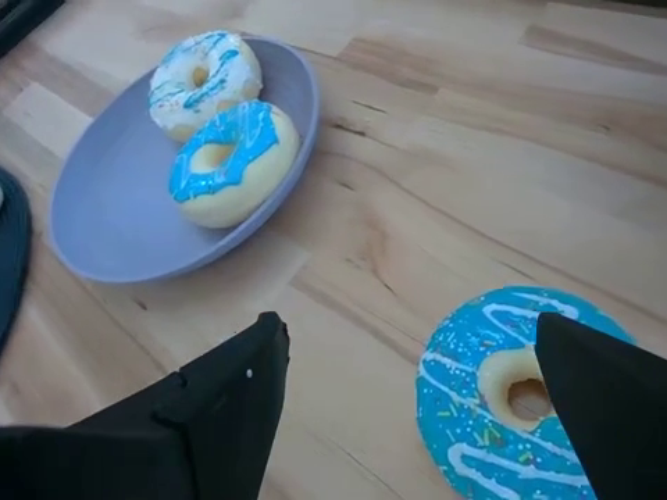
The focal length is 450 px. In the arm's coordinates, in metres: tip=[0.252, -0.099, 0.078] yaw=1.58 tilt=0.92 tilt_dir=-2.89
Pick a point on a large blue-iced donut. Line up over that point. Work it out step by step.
Large blue-iced donut: pixel (489, 415)
Spot straight below the gripper: (451, 390)
Error right in the image ≈ 0.012 m
Error up in the image ≈ -0.009 m
Image right, in the arm's axes = (cos(yaw), sin(yaw)) = (cos(1.58), sin(1.58)) = (-0.009, 1.000)
Image up, in the arm's axes = (-sin(yaw), cos(yaw)) = (-1.000, -0.009)
Move = error right · image right + error up · image up = 0.012 · (-0.009, 1.000) + (-0.009) · (-1.000, -0.009) = (0.009, 0.012) m
Target = tip + move = (0.252, -0.099) + (0.009, 0.012) = (0.261, -0.087) m
Distance to move = √(0.009² + 0.012²) = 0.015 m
Lined up before moving (within 0.02 m)? 0.015 < 0.02, so yes
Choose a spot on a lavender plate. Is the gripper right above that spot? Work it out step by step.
Lavender plate: pixel (107, 221)
Spot straight below the gripper: (451, 390)
Error right in the image ≈ -0.221 m
Error up in the image ≈ 0.128 m
Image right, in the arm's axes = (cos(yaw), sin(yaw)) = (cos(1.58), sin(1.58)) = (-0.009, 1.000)
Image up, in the arm's axes = (-sin(yaw), cos(yaw)) = (-1.000, -0.009)
Move = error right · image right + error up · image up = -0.221 · (-0.009, 1.000) + 0.128 · (-1.000, -0.009) = (-0.126, -0.222) m
Target = tip + move = (0.252, -0.099) + (-0.126, -0.222) = (0.126, -0.321) m
Distance to move = √((-0.126)² + (-0.222)²) = 0.255 m
Lined up (within 0.02 m)? 0.255 ≥ 0.02, so no
